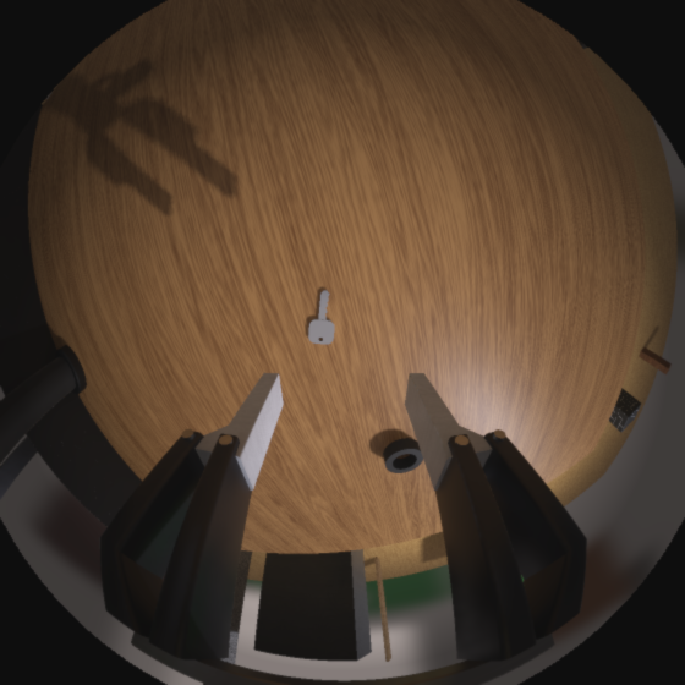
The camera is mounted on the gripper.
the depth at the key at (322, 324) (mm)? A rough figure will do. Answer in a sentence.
I'd estimate 214 millimetres.
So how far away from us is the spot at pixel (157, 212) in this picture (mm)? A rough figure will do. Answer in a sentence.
The spot at pixel (157, 212) sits about 165 millimetres away.
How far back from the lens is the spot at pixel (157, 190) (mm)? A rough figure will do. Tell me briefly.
Approximately 155 millimetres.
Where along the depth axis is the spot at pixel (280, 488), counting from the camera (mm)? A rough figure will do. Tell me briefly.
Looks like 316 millimetres.
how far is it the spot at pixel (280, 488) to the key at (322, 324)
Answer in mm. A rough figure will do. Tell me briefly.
Around 275 millimetres, point to point.
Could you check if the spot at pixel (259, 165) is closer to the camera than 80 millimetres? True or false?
false
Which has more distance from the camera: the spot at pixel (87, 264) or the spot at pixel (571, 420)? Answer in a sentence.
It would be the spot at pixel (571, 420).
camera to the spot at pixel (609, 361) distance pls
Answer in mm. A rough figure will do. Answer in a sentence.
Its depth is about 256 millimetres.
